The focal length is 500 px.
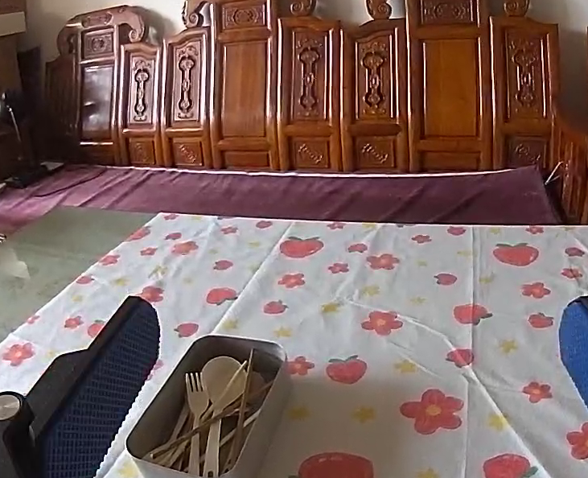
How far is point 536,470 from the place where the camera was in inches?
16.16

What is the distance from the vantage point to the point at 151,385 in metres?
0.607

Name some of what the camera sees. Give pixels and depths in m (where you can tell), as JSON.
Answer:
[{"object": "glass-topped table", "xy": [39, 257]}, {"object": "strawberry-print tablecloth", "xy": [442, 427], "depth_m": 0.490}, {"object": "rectangular metal tin", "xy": [207, 460], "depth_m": 0.467}]

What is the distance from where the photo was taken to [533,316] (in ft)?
2.058

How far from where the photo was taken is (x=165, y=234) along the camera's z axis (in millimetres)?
1021

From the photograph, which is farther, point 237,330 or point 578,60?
point 578,60

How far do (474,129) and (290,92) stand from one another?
0.617 meters

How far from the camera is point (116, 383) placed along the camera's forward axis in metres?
0.101

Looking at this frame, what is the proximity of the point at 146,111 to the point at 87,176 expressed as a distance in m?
0.350

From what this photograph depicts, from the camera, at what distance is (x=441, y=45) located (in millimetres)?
1401

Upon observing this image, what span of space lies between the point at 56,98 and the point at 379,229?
174.3 cm

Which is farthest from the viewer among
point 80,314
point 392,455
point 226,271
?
point 226,271

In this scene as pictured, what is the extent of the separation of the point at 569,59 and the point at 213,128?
4.098ft

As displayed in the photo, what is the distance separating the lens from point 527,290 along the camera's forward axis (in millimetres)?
688

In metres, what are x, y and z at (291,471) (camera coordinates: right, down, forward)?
(-0.009, 0.239, 0.468)

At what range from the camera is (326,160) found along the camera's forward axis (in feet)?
5.315

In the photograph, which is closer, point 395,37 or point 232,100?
point 395,37

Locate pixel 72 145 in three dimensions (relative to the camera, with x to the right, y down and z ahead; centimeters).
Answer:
(-98.3, -37.6, 200.5)
